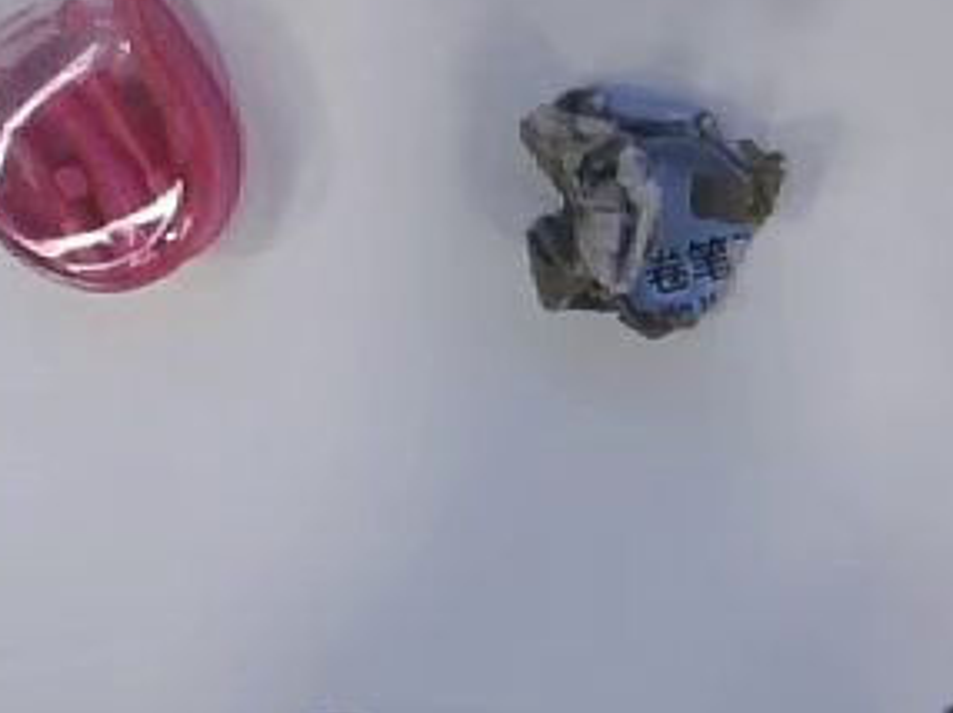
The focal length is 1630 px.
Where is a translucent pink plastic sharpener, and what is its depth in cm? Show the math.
Position in the image: (81, 128)
Edges: (14, 19), (179, 265)
Apparent size = √((179 - 14)² + (265 - 19)²) = 296 px
True size ≈ 4.0 cm
Distance from the camera = focal length × true size / apparent size = 1630 × 4.0 / 296 = 22.0 cm
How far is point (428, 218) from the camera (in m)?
0.249
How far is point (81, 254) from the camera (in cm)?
23.4
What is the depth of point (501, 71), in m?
0.242
